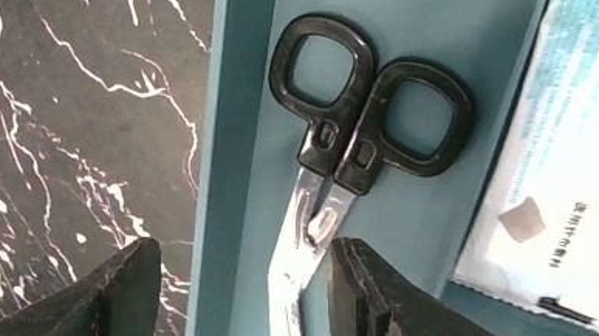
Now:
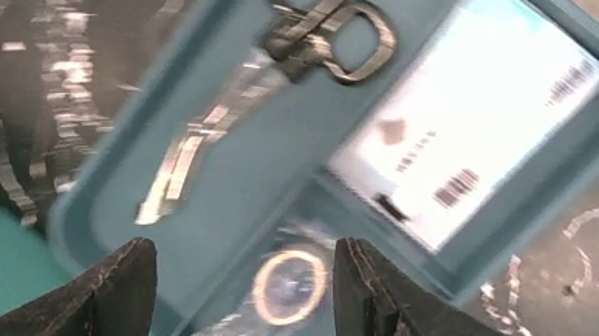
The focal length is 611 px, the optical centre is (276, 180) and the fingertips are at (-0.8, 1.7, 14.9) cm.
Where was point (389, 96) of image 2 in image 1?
[501, 174]
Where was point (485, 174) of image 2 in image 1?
out of view
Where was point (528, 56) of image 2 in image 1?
out of view
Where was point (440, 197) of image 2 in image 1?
out of view
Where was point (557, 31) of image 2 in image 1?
out of view
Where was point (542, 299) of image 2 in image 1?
out of view
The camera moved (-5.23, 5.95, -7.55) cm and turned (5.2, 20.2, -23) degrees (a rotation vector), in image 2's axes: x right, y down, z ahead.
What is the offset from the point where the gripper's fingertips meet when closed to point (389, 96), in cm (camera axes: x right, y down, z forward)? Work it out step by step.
Same point in image 1: (501, 174)
Lens distortion: small
Without the rotation = (501, 174) rotated by (-5.2, -20.2, 23) degrees = (257, 270)
Shift in y = 270 - 96 = 174 px
Pixels from centre = 270 - 180 = 90 px
Depth = (focal length * move down - pixels from centre * move ahead) / shift = (611 * 5.95 - 90 * (-7.55)) / 174 = (3635.45 - (-679.5)) / 174 = 4314.95 / 174 = 24.8 cm
Right of the camera = (x - centre x) * depth / focal length = (389 - 276) * 24.8 / 611 = 4.6 cm
Down from the camera = (y - centre y) * depth / focal length = (96 - 180) * 24.8 / 611 = -3.4 cm
Offset = (right, down, depth) - fingertips = (4.6, -3.4, 24.8) - (-0.8, 1.7, 14.9) = (5.4, -5.1, 9.9) cm
Would the fingertips close on that exact spot? no
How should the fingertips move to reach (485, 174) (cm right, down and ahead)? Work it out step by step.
Same point in image 1: out of view, so can't triangulate
Depth ≈ 24.2 cm
Right of the camera = (x - centre x) * depth / focal length = (485 - 276) * 24.2 / 611 = 8.3 cm
Down from the camera = (y - centre y) * depth / focal length = (174 - 180) * 24.2 / 611 = -0.2 cm
Offset = (right, down, depth) - fingertips = (8.3, -0.2, 24.2) - (-0.8, 1.7, 14.9) = (9.1, -1.9, 9.3) cm
Would the fingertips close on that exact spot? no
